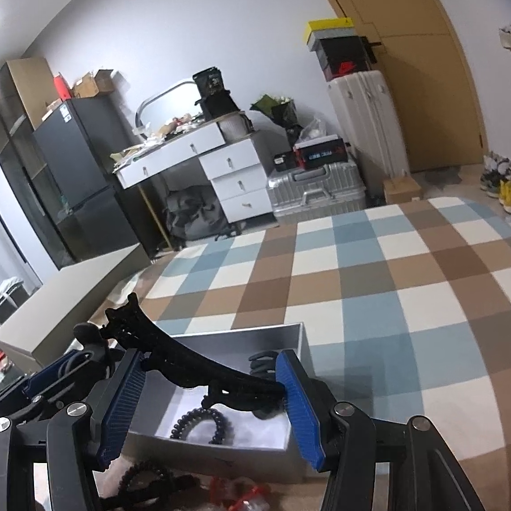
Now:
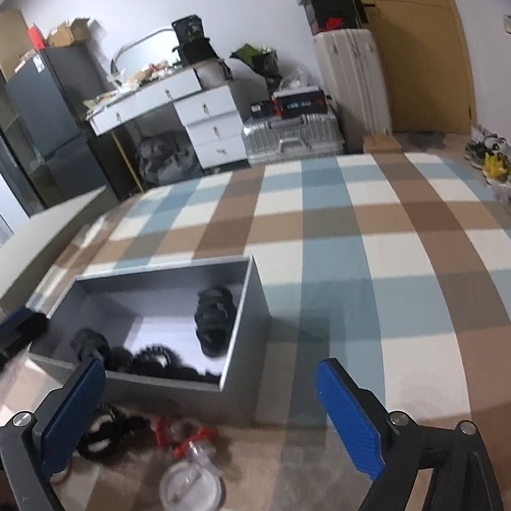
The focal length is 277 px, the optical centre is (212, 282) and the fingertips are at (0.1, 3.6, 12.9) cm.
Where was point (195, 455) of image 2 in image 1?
out of view
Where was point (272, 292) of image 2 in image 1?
[317, 353]
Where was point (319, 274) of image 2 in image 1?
[359, 332]
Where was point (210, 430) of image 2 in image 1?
[262, 487]
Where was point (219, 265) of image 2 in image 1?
[268, 330]
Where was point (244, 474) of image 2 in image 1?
out of view
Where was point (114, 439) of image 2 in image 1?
[163, 497]
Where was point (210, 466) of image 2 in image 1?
out of view
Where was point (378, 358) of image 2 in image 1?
[418, 408]
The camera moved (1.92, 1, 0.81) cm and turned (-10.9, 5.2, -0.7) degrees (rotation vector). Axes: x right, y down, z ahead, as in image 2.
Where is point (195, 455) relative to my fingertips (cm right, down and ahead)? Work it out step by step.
In image 1: out of view, so can't triangulate
Depth by eye ~ 14.4 cm
Right of the camera ~ -1.0 cm
Down from the camera ~ 10.5 cm
Offset = (right, down, depth) - fingertips = (-1.0, 10.5, 14.4) - (0.1, 3.6, 12.9) = (-1.1, 6.9, 1.5) cm
Between the fingers? no
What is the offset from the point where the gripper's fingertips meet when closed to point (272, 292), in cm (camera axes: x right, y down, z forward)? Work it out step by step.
In image 1: (317, 353)
Lens distortion: too large to triangulate
Depth by eye ~ 24.2 cm
Right of the camera ~ 5.4 cm
Down from the camera ~ 0.9 cm
Offset = (right, down, depth) - fingertips = (5.4, 0.9, 24.2) - (0.1, 3.6, 12.9) = (5.3, -2.7, 11.3) cm
Between the fingers? no
